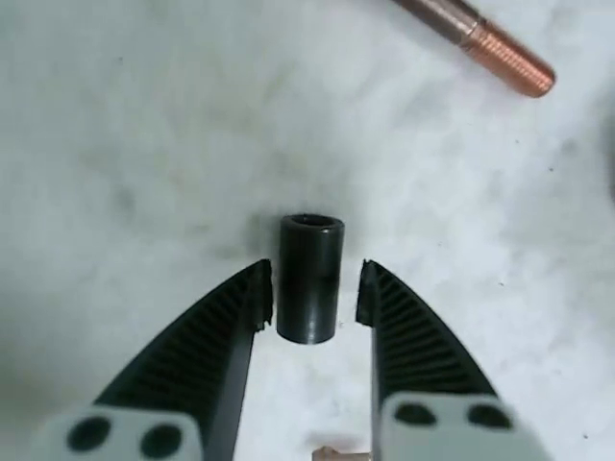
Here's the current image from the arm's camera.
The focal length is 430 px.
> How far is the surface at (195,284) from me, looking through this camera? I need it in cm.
In this image, the depth of the surface at (195,284) is roughly 12 centimeters.
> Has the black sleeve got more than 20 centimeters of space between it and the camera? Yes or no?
no
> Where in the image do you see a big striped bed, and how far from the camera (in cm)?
I can't find the big striped bed in this picture.
